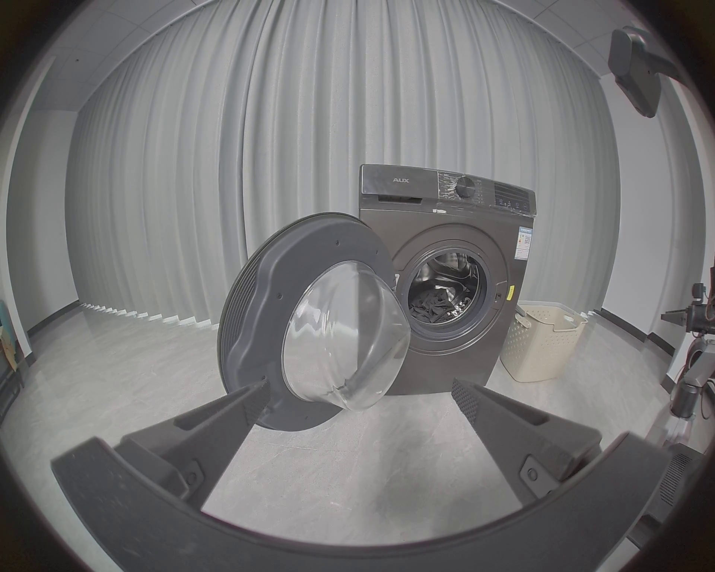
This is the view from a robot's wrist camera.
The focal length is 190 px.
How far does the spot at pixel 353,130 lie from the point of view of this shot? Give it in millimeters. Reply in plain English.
The estimated depth of the spot at pixel 353,130 from the camera is 834 mm.
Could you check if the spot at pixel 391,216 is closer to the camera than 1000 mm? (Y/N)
Y
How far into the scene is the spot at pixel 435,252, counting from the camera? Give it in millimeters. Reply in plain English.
In camera coordinates, the spot at pixel 435,252 has a depth of 540 mm.
